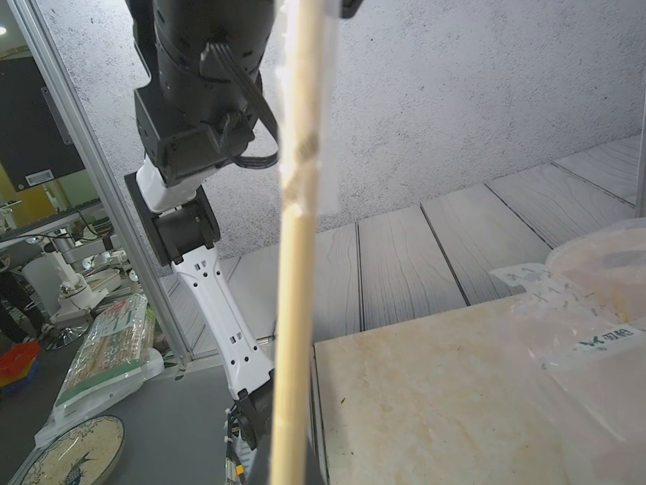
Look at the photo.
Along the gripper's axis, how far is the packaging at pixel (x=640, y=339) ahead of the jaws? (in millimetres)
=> Approximately 127 millimetres
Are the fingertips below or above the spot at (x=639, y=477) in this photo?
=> Above
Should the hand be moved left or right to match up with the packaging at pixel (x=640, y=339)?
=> Right
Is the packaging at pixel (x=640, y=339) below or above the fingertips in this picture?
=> Above
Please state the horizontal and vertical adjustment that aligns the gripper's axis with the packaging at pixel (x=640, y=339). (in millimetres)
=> Right 247 millimetres, then down 74 millimetres
